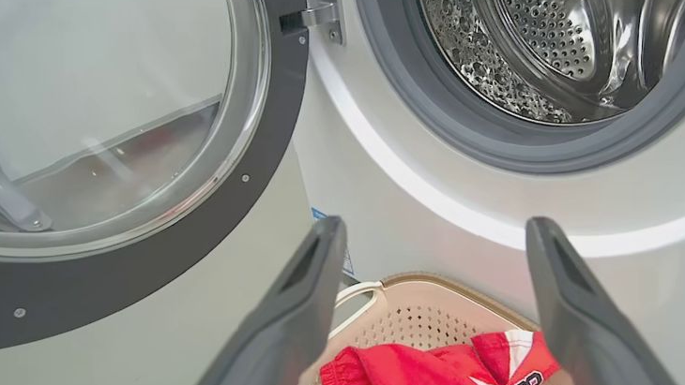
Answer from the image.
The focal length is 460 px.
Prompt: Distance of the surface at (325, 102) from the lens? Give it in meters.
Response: 0.518

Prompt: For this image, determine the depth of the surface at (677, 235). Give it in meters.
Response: 0.301

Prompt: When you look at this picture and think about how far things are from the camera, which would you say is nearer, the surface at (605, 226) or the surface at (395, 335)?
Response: surface at (605, 226)

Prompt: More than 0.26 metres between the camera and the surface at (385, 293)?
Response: yes

